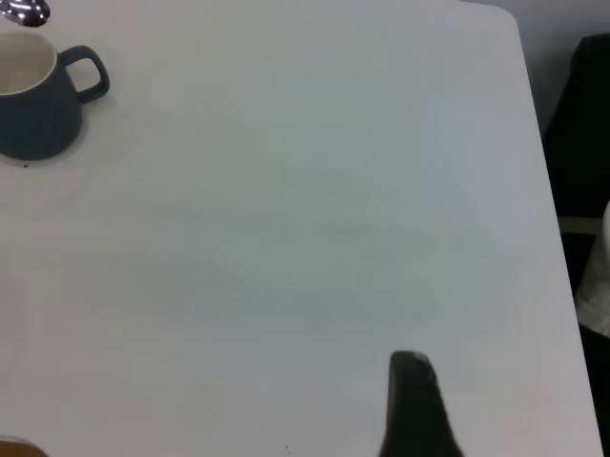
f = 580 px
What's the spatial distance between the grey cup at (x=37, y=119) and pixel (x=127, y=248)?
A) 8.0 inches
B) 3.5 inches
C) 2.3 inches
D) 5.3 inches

D

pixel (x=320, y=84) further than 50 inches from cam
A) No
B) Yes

A

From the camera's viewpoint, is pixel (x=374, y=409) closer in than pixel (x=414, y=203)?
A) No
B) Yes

B

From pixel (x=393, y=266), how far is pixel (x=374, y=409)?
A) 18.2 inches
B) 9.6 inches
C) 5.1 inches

C

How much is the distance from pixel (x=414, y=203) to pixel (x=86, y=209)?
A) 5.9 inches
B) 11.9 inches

B

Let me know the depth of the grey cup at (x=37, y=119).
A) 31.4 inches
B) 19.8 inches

B

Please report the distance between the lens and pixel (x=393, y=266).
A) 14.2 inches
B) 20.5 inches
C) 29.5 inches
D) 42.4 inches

B

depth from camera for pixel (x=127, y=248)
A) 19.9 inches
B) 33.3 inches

A

